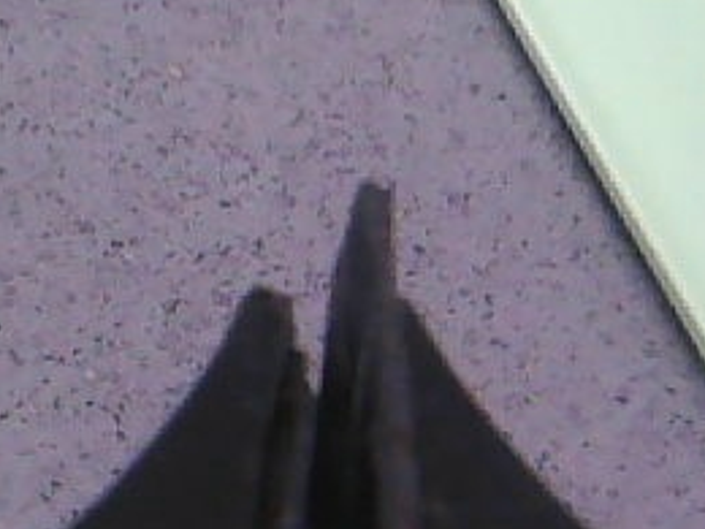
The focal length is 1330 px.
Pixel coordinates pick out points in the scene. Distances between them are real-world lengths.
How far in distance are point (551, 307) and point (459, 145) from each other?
0.064 meters

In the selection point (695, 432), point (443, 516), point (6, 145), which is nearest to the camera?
point (443, 516)

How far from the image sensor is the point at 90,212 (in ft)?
1.149

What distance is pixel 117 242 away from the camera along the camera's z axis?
34.4cm

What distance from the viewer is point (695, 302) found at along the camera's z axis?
332 mm

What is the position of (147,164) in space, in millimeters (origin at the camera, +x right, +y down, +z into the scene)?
(-56, -28, 365)

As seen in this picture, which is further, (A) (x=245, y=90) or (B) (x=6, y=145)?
(A) (x=245, y=90)

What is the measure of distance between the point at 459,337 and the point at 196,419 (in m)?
0.239

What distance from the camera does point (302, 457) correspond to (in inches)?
4.29

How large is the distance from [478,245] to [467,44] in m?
0.089

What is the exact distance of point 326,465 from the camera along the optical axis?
115 millimetres

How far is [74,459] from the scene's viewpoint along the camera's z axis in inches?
11.75

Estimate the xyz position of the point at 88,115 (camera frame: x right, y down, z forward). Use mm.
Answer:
(-76, -42, 377)

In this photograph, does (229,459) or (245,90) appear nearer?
(229,459)

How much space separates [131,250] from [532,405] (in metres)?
0.108

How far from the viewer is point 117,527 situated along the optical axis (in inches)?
3.23

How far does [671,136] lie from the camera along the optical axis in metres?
0.392

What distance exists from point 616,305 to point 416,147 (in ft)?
0.244

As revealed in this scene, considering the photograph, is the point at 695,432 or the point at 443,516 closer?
the point at 443,516

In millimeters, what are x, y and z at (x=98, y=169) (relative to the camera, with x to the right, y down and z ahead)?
(-69, -26, 362)

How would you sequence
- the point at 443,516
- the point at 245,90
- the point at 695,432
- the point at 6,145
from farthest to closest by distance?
the point at 245,90 → the point at 6,145 → the point at 695,432 → the point at 443,516

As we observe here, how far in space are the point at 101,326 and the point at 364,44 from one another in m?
0.138

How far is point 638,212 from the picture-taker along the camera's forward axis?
353 mm
